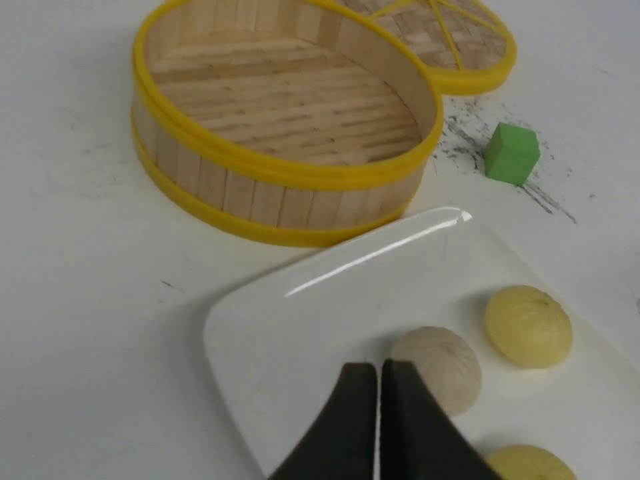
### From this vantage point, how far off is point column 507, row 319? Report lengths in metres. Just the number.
0.354

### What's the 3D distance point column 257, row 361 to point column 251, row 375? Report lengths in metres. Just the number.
0.009

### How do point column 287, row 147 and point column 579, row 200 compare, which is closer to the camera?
point column 287, row 147

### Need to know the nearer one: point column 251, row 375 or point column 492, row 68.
point column 251, row 375

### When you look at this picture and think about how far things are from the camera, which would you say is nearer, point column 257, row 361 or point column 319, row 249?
point column 257, row 361

